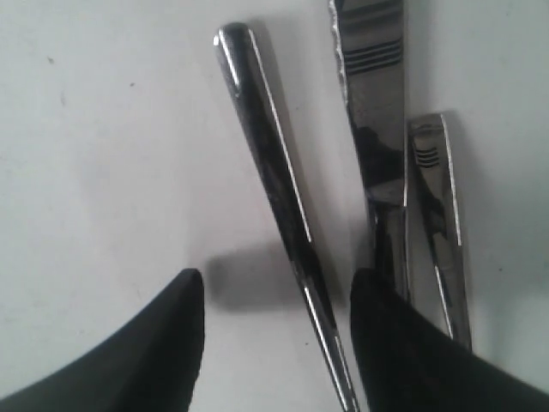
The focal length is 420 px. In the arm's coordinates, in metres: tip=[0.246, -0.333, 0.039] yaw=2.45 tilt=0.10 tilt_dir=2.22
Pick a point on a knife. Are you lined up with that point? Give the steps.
Knife: pixel (377, 95)
Going straight down, the gripper lands at: (276, 286)
Offset right in the image ≈ 0.025 m
Offset up in the image ≈ 0.056 m
Image right, in the arm's axes = (cos(yaw), sin(yaw)) = (cos(2.45), sin(2.45)) = (-0.770, 0.638)
Image up, in the arm's axes = (-sin(yaw), cos(yaw)) = (-0.638, -0.770)
Move = offset right * image right + offset up * image up = 0.025 * (-0.770, 0.638) + 0.056 * (-0.638, -0.770) = (-0.055, -0.027) m
New position = tip + move = (0.246, -0.333) + (-0.055, -0.027) = (0.191, -0.360) m
Distance to move = sqrt((-0.055)^2 + (-0.027)^2) = 0.061 m
Lined up (within 0.02 m)? 0.061 >= 0.02, so no
